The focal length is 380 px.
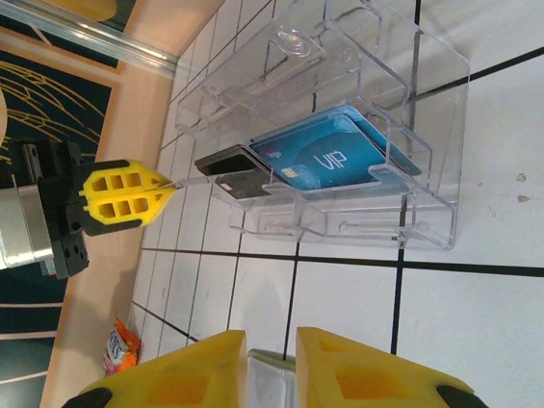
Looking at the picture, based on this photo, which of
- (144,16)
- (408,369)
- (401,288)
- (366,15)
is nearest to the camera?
(408,369)

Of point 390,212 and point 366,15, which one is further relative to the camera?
point 366,15

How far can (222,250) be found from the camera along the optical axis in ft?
1.36

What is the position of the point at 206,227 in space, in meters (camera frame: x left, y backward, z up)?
(0.081, -0.470, -0.029)

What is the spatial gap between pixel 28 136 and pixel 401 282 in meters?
0.76

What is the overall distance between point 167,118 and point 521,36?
0.69 m

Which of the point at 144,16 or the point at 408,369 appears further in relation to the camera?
the point at 144,16

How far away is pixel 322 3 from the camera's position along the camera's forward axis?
1.136 ft

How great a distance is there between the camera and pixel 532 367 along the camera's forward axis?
0.498 feet

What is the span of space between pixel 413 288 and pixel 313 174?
0.277 ft

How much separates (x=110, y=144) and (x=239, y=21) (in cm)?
41.8

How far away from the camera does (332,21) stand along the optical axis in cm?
32.4

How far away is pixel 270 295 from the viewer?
0.32 meters

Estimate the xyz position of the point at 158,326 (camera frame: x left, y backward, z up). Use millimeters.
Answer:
(166, -548, -179)

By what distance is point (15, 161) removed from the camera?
251 mm

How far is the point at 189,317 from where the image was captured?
1.503 ft

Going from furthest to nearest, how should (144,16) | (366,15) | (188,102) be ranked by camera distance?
(144,16), (188,102), (366,15)

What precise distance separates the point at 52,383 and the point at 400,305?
74.3cm

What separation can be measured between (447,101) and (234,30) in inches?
15.79

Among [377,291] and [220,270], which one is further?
[220,270]

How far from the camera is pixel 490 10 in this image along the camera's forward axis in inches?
7.93

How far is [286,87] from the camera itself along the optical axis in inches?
14.38

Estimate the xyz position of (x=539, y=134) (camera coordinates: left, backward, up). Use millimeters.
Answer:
(-117, -168, 31)
